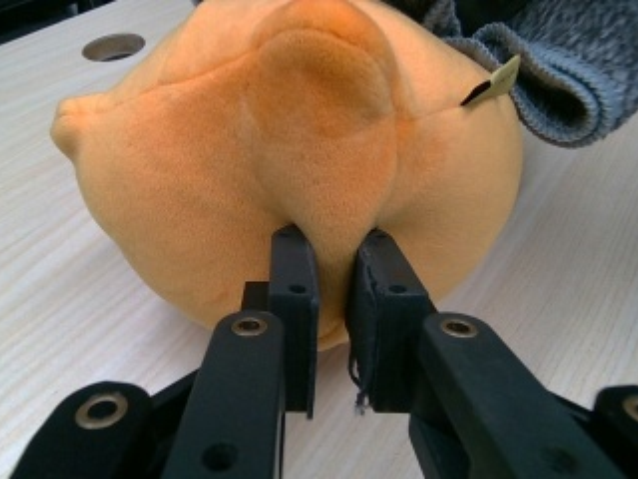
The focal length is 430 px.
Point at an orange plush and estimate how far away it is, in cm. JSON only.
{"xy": [286, 118], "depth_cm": 8.2}
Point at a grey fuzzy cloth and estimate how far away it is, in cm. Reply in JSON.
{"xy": [595, 46], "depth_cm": 11.7}
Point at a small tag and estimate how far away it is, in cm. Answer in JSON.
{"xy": [497, 84], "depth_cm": 9.3}
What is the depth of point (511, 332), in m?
0.170
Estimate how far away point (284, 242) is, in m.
0.092
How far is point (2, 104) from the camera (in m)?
0.295
